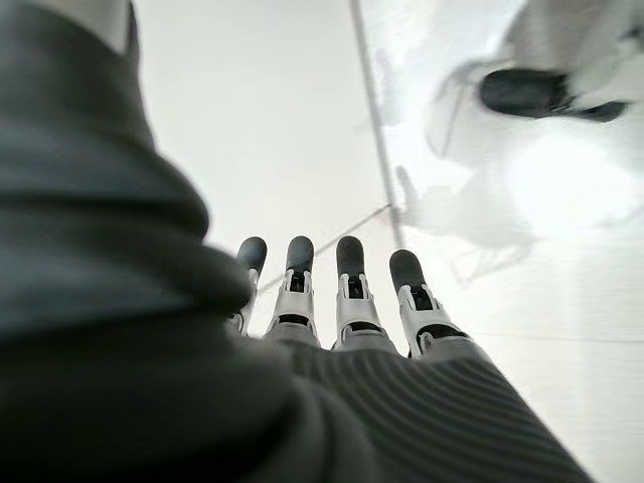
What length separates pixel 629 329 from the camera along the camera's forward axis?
1.390 ft

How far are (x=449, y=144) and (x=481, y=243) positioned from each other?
17.2cm

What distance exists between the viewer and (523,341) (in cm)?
50.4

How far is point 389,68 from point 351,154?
0.22 meters

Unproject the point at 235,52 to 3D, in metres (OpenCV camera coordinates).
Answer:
(-0.048, -0.154, 0.239)

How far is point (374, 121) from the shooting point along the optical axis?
1.491ft

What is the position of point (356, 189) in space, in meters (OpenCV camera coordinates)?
(0.078, -0.070, 0.384)

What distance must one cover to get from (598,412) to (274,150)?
66.3 cm

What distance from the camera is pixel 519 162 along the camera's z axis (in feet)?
1.44

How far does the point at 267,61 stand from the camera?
0.27 metres

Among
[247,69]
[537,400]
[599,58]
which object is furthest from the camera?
[537,400]

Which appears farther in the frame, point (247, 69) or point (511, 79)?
point (511, 79)

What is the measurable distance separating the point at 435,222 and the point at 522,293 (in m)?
0.18

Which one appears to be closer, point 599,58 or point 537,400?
point 599,58

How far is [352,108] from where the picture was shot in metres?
0.40

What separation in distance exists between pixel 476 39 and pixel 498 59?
4.3 centimetres

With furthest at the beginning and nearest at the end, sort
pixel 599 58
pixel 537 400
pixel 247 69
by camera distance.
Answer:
1. pixel 537 400
2. pixel 599 58
3. pixel 247 69

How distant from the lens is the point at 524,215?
1.497 feet

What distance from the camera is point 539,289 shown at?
18.58 inches

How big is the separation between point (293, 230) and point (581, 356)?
0.53 meters

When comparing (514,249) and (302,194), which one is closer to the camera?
(302,194)

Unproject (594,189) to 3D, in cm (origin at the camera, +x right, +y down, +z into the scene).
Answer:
(41.2, -7.5, 40.5)

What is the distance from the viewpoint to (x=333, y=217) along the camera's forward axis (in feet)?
1.10
